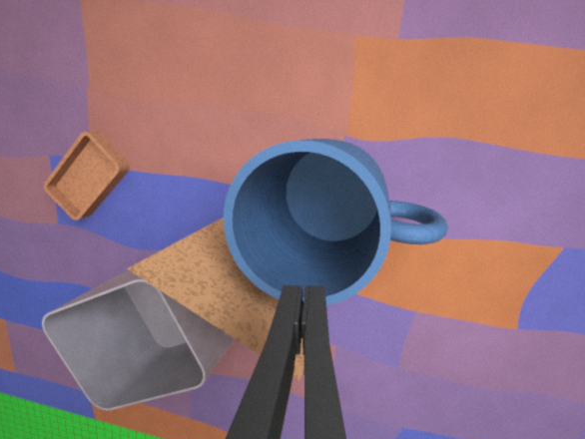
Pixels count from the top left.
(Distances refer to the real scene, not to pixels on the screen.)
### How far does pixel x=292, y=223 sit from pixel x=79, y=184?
175 millimeters

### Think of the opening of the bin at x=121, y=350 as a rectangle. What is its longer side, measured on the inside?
95 millimeters

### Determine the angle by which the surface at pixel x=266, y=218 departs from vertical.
1°

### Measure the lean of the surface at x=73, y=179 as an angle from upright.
90°

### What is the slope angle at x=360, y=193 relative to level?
0°

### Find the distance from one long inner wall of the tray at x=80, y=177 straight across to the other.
31 millimeters

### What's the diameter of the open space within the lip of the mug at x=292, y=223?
69 millimeters

